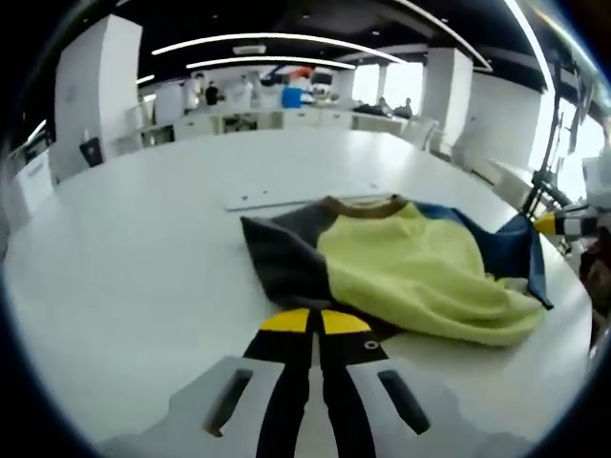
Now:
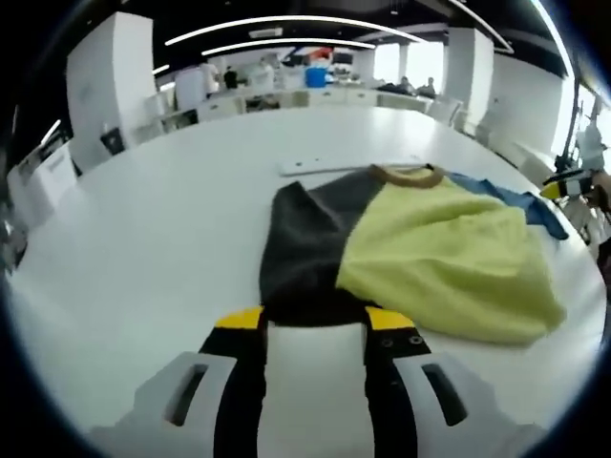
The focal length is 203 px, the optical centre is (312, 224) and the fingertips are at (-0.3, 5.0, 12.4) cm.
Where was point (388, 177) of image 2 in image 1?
[341, 209]
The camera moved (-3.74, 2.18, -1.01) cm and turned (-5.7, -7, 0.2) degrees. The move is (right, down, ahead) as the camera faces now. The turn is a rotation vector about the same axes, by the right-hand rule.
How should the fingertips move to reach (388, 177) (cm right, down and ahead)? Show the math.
In image 1: (341, 209)
Lens distortion: too large to triangulate
Estimated depth ≈ 26.8 cm
Right of the camera ≈ 10.6 cm
Down from the camera ≈ -6.5 cm
From the fingertips = (right, down, depth) - fingertips = (10.6, -6.5, 26.8) - (-0.3, 5.0, 12.4) = (10.9, -11.5, 14.4) cm
Would the fingertips close on that exact spot? no
